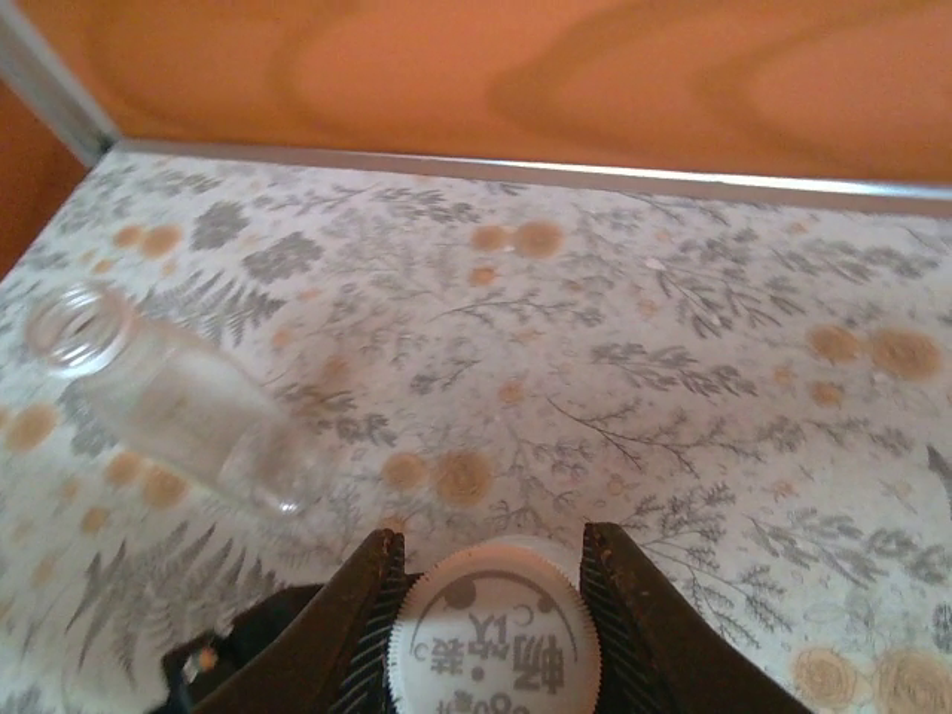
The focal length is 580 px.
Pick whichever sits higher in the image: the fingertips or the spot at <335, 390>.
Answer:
the spot at <335, 390>
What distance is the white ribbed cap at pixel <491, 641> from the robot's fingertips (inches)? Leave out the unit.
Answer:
1.1
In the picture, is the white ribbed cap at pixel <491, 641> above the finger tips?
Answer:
no
